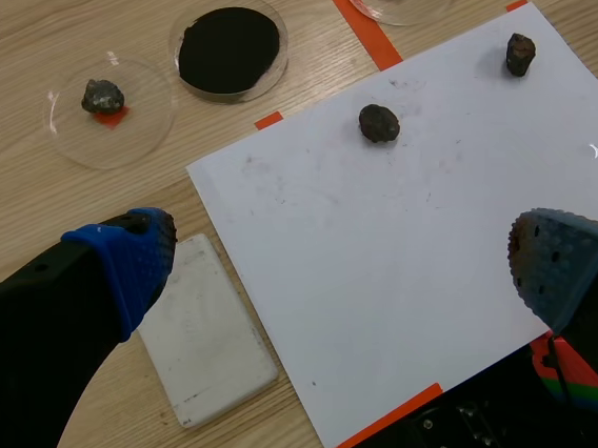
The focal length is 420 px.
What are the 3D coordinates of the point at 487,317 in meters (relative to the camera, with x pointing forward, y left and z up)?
(0.255, -0.118, -0.058)

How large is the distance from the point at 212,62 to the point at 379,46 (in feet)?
0.42

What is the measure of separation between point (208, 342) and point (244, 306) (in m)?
0.03

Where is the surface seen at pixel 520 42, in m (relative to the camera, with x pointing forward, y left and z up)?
(0.289, -0.157, 0.129)

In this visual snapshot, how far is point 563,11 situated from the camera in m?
0.32

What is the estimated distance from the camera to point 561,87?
30.0cm

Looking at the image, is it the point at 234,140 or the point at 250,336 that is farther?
the point at 234,140

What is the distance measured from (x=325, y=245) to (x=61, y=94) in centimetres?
22.8

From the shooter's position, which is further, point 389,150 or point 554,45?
point 554,45

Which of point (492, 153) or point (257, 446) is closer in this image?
point (257, 446)

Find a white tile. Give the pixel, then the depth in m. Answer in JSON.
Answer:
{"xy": [204, 334], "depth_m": 0.246}

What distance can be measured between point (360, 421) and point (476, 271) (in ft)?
0.39

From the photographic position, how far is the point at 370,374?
247mm

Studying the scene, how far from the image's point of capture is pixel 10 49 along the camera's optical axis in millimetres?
325

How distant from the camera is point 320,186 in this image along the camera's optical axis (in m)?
0.28

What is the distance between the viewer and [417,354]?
24.9cm

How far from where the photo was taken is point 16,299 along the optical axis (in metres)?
0.07

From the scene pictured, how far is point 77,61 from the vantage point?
32.0 centimetres
